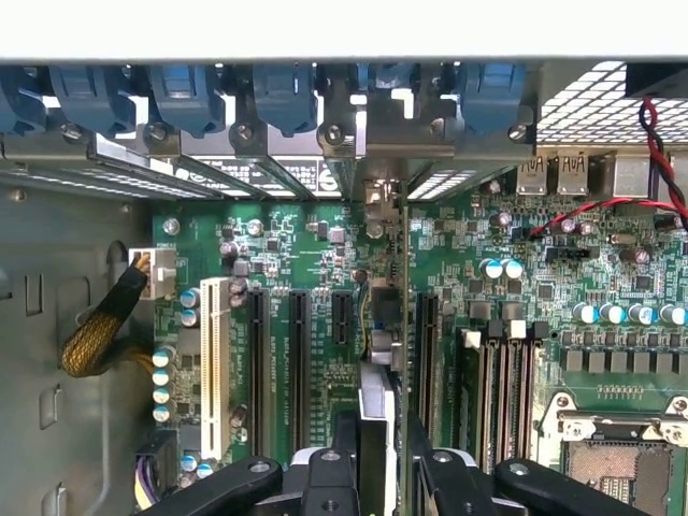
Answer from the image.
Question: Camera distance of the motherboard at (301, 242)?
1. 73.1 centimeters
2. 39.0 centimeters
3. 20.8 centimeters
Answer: 3

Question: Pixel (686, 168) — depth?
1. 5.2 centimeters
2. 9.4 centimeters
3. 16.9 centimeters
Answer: 3

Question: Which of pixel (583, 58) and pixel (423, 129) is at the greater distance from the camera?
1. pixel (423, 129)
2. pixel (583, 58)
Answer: 1

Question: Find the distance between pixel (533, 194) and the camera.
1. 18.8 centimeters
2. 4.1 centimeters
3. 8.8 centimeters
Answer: 1

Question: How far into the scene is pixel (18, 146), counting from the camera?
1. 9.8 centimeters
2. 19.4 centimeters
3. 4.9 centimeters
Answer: 1

